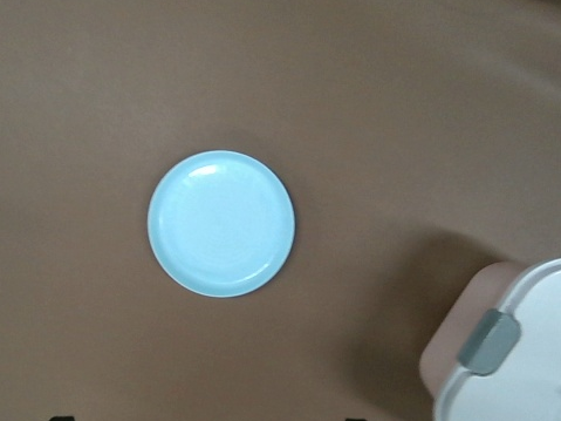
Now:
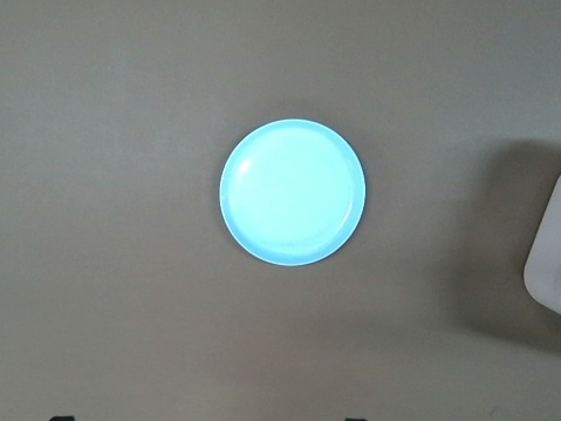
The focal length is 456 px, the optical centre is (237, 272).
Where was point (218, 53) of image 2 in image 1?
[183, 66]
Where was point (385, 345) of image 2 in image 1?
[278, 392]
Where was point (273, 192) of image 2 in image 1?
[204, 219]
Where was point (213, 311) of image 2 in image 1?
[119, 318]
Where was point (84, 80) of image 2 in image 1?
[42, 54]
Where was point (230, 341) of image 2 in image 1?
[129, 352]
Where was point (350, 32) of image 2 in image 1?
[316, 83]
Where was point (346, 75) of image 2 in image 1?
[302, 124]
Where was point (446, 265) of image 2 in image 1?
[353, 331]
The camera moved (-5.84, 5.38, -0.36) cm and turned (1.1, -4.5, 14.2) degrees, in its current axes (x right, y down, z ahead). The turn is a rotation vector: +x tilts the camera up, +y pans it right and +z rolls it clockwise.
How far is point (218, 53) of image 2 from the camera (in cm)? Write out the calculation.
Same point in image 1: (183, 66)
Lens distortion: small
With the camera's turn undone = (183, 66) rotated by (-1.1, 4.5, -14.2) degrees = (172, 93)
Disparity in x = 172 - 218 = -46 px
Pixels from centre = 172 - 237 = -65 px
Depth = (focal length × move right - pixels from centre × move ahead) / disparity = (456 × (-5.84) - (-65) × (-0.36)) / (-46) = (-2663.04 - 23.4) / (-46) = -2686.44 / (-46) = 58.4 cm
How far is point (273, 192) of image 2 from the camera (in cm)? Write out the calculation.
Same point in image 1: (204, 219)
Lens distortion: small
With the camera's turn undone = (204, 219) rotated by (-1.1, 4.5, -14.2) degrees = (229, 233)
Disparity in x = 229 - 273 = -44 px
Pixels from centre = 229 - 237 = -8 px
Depth = (focal length × move right - pixels from centre × move ahead) / disparity = (456 × (-5.84) - (-8) × (-0.36)) / (-44) = (-2663.04 - 2.88) / (-44) = -2665.92 / (-44) = 60.6 cm
